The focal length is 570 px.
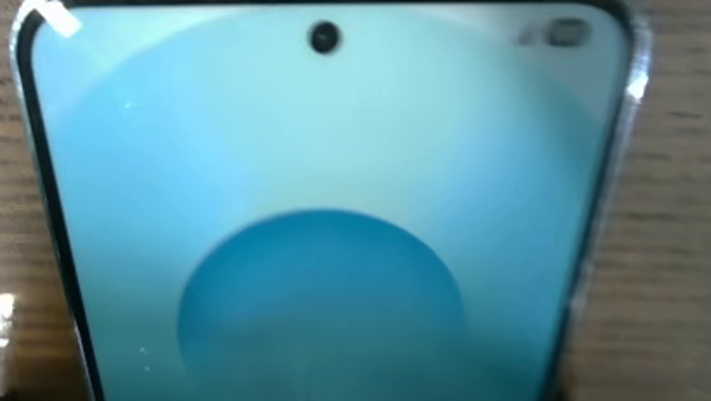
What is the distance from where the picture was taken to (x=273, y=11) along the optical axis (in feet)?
0.20

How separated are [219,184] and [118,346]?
0.100ft

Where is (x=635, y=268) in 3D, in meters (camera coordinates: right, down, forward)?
(0.042, 0.010, 0.090)

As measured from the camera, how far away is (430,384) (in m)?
0.08

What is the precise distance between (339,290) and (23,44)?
1.93 inches

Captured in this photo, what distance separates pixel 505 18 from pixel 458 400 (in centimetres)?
5.5

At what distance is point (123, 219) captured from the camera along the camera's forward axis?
0.07 meters

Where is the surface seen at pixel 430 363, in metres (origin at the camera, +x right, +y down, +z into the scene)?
(0.011, 0.024, 0.083)

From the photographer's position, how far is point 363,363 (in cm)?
8.1

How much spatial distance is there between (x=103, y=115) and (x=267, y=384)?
44 millimetres

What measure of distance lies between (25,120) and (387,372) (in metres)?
0.06

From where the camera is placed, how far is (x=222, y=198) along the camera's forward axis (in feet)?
0.23

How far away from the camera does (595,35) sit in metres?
0.07

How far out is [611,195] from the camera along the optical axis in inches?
3.31

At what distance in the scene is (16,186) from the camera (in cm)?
7.4

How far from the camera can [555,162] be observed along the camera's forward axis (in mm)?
72

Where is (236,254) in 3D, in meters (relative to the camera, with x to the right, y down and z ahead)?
(-0.016, 0.007, 0.072)

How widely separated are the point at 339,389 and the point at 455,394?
1.8 cm
